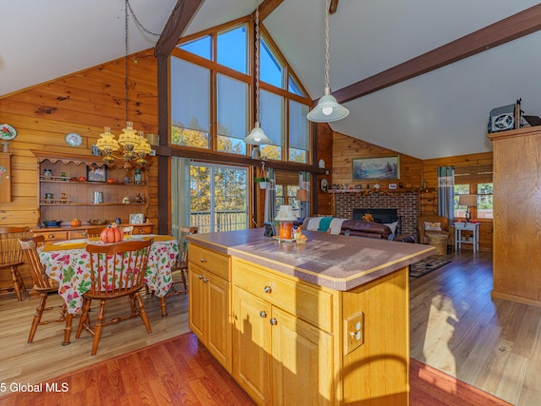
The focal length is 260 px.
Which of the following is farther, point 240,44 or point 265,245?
point 240,44

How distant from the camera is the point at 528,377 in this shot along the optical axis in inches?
67.7

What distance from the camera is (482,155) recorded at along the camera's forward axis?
5.90 meters

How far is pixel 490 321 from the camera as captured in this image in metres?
2.51

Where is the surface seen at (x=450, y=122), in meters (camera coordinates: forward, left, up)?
(5.26, -3.71, 1.67)

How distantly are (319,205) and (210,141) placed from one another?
384 centimetres

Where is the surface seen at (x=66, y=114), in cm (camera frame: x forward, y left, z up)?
(394, 306, 132)

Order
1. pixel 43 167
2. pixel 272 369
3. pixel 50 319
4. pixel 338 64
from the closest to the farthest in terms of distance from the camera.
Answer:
1. pixel 272 369
2. pixel 50 319
3. pixel 43 167
4. pixel 338 64

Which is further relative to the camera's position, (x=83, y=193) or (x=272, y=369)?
(x=83, y=193)

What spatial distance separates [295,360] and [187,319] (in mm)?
1852

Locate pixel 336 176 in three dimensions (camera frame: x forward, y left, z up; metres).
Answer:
(8.11, -2.08, 0.84)

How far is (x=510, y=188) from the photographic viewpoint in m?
3.05

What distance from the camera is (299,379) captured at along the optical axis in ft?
3.82

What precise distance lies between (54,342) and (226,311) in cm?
177

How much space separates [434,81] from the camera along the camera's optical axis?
4.68 meters

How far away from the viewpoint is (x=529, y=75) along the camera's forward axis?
3.80 m

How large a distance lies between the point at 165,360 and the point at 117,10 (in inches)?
149

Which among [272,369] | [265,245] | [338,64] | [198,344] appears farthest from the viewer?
[338,64]

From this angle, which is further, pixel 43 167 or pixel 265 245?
pixel 43 167

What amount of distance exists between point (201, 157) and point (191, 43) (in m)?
2.32

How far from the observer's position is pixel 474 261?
5.03 metres

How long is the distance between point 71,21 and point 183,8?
1.24m

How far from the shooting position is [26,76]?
11.1ft
